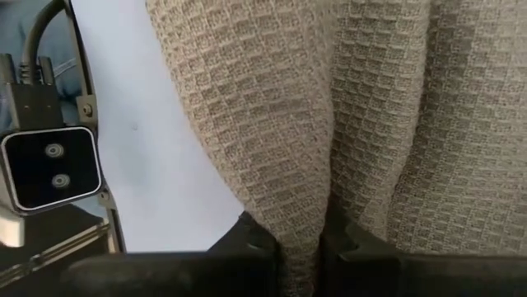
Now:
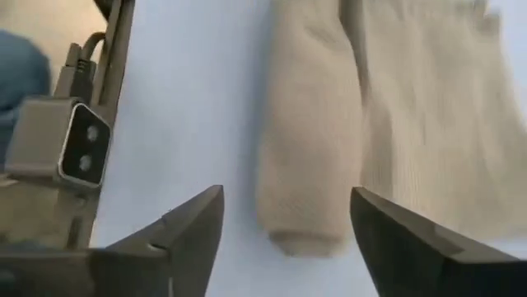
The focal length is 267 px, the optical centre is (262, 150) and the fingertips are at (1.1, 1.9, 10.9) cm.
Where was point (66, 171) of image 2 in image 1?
[29, 204]
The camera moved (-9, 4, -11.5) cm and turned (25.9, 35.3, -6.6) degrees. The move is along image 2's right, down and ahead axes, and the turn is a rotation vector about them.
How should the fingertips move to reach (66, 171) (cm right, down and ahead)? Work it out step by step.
Match in image 1: (29, 204)
Lens distortion: small
With the camera's turn undone = (29, 204) rotated by (-25.9, -35.3, 6.6) degrees = (-1771, 703)
Parallax in x = -1771 - 66 = -1837 px
Pixels from centre = -1771 - 262 = -2033 px
Depth = (focal length * move right - pixels from centre * move ahead) / parallax = (267 * (-9) - (-2033) * (-11.5)) / (-1837) = (-2403 - 23379.5) / (-1837) = -25782.5 / (-1837) = 14.0 cm
Right of the camera = (x - centre x) * depth / focal length = (66 - 262) * 14.0 / 267 = -10.3 cm
Down from the camera = (y - centre y) * depth / focal length = (171 - 150) * 14.0 / 267 = 1.1 cm
From the fingertips = (right, down, depth) - fingertips = (-10.3, 1.1, 14.0) - (1.1, 1.9, 10.9) = (-11.4, -0.8, 3.1) cm
Between the fingers? no
